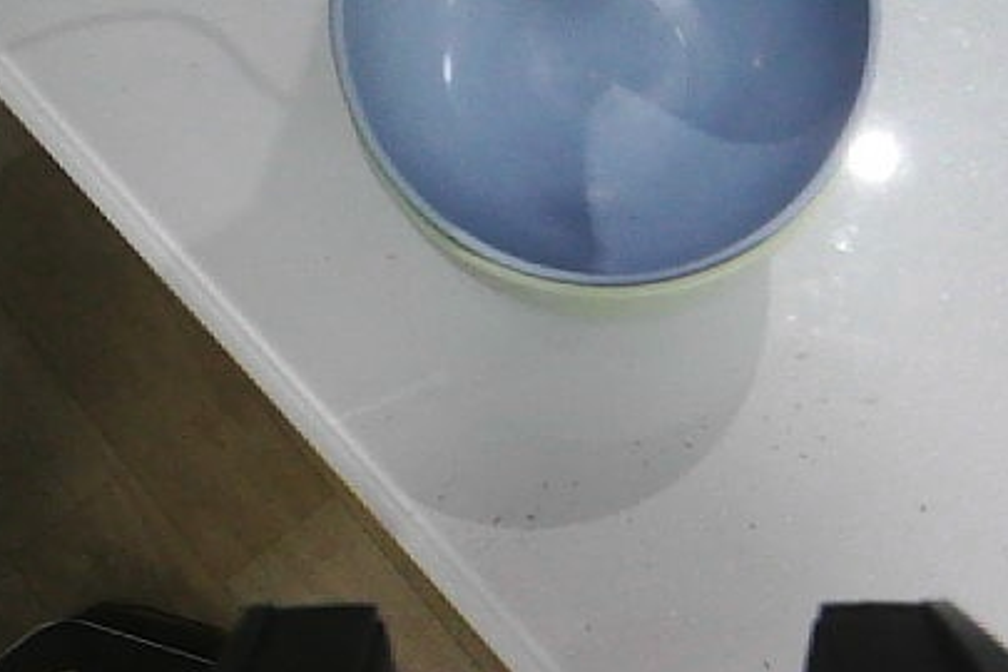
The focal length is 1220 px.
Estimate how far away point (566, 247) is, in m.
0.34
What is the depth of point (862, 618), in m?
0.11
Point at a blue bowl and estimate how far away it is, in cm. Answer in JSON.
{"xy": [598, 98], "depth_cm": 35.8}
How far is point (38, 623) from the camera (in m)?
1.04
